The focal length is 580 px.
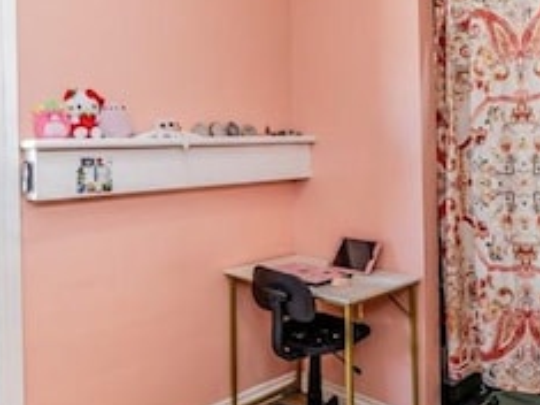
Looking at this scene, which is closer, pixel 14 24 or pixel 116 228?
pixel 14 24

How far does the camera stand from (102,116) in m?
2.41

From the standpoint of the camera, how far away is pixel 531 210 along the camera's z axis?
271 centimetres

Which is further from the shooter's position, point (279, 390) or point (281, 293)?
point (279, 390)

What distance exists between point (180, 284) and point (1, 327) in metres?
0.82

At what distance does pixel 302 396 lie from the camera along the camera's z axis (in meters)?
3.32

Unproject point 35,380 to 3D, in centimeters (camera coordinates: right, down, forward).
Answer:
(-91, 67, 236)

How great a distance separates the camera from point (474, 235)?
290cm

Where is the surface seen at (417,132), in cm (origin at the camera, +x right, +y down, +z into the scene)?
(70, -35, 271)

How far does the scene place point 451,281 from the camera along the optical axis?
2.87 metres

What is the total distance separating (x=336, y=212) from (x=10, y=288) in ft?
5.26

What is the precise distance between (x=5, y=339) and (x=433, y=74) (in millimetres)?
2157

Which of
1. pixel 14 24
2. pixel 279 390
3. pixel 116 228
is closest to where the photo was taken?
pixel 14 24

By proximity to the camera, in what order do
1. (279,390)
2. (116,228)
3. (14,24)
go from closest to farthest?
(14,24), (116,228), (279,390)

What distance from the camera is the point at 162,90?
2.67 metres

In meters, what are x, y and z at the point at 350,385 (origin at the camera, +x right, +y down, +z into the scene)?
(0.32, 0.71, 2.41)

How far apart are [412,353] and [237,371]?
35.3 inches

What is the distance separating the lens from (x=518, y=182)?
2.72m

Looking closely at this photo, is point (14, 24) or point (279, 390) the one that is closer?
point (14, 24)

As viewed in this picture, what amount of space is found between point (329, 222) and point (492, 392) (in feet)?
4.19

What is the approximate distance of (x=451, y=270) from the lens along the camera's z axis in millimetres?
2860

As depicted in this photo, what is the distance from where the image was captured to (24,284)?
7.48 ft

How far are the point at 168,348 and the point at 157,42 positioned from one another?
1416mm
